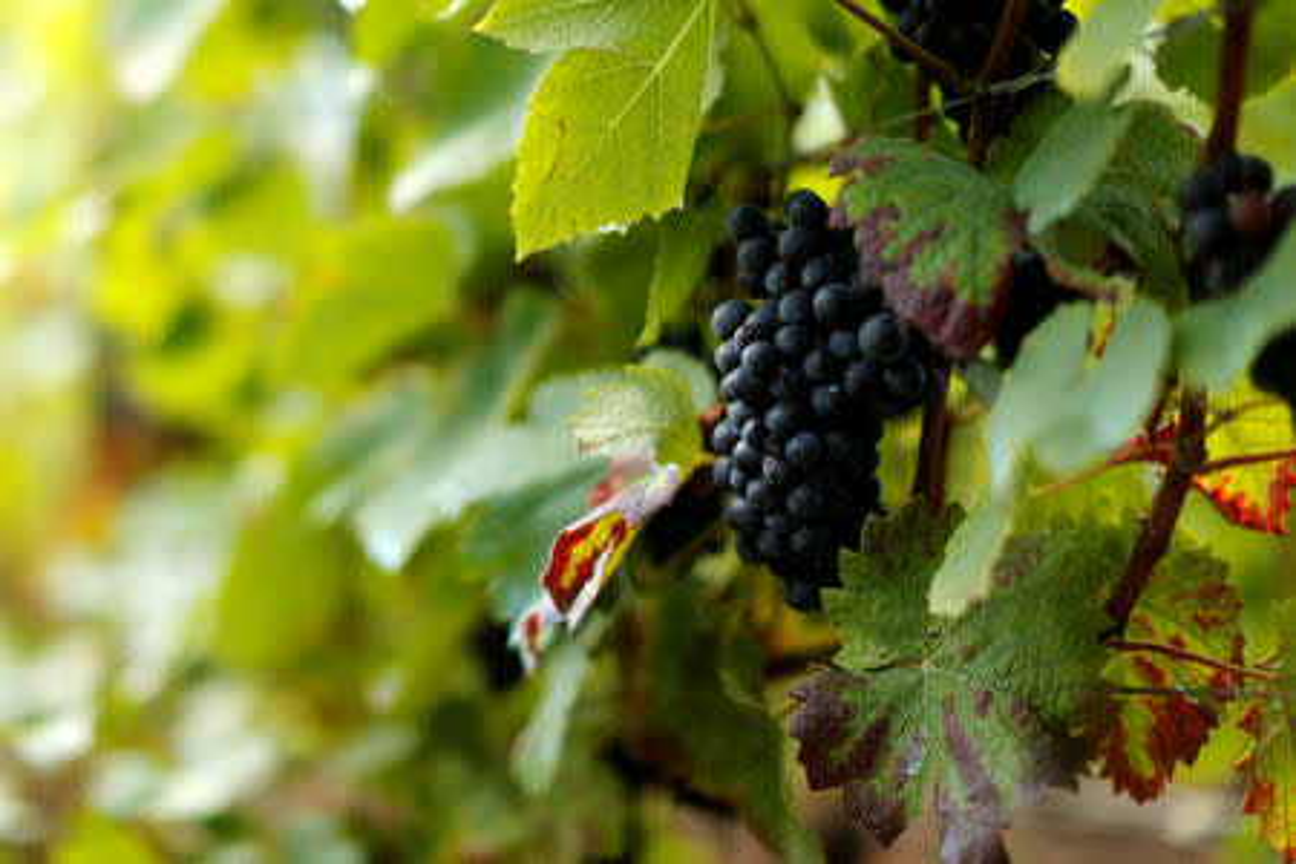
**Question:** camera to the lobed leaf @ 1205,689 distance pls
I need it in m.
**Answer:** 0.516 m

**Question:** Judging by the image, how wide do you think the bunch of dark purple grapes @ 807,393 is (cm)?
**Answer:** 6.5 cm

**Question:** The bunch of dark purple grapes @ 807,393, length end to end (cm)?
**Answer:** 12.4 cm

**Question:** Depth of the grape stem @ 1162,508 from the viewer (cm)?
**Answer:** 51.4 cm

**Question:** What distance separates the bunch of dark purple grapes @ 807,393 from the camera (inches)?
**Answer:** 20.3 in

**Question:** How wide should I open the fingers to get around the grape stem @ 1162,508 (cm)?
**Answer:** 0.8 cm

